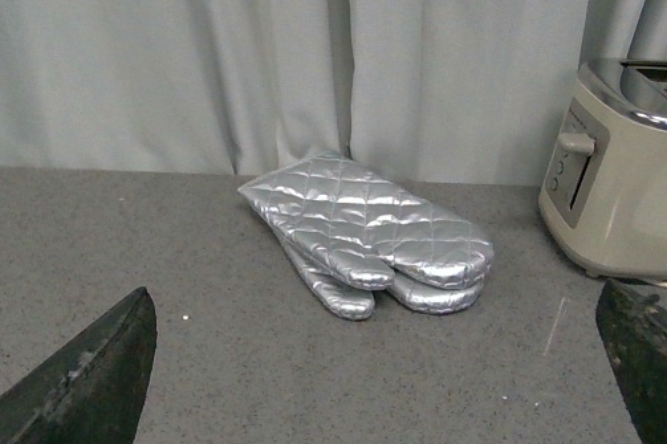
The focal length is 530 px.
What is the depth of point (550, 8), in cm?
56.2
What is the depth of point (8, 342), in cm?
44.6
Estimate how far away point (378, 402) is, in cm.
40.8
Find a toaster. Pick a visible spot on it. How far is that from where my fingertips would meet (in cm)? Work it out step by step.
Where the fingertips would meet: at (374, 298), depth ≈ 10.2 cm
Toaster: at (643, 191), depth ≈ 46.8 cm
Ahead = object depth − fingertip depth = 46.8 − 10.2 = 36.6 cm
Right of the fingertips ≈ 27.8 cm
Down from the fingertips ≈ -2.8 cm
Total distance = √(ahead² + right² + down²) = √(36.6² + 27.8² + (-2.8)²) = 46.0 cm
